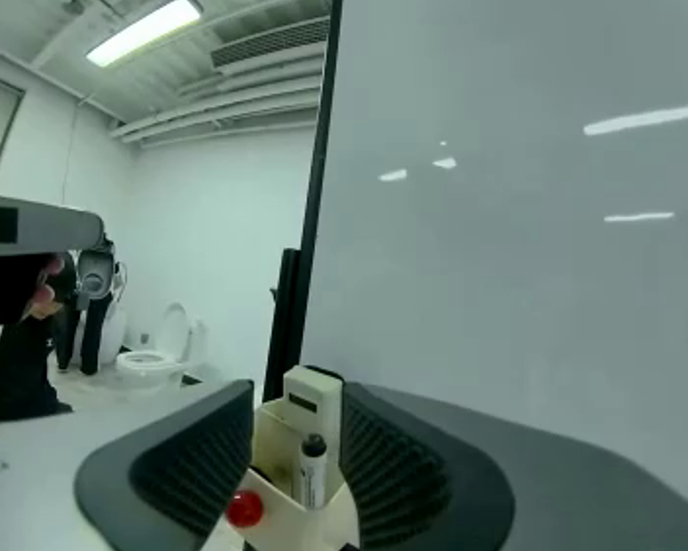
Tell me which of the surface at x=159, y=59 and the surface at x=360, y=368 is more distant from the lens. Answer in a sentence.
The surface at x=159, y=59 is the more distant one.
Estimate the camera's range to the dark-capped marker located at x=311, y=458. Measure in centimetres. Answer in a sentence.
That's 19.8 centimeters.
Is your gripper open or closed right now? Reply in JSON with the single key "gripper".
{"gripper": "open"}
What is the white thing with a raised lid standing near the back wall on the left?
It is a toilet.
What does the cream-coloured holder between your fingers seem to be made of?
It seems to be made of plastic.
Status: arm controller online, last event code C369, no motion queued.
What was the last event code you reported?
Event code C369
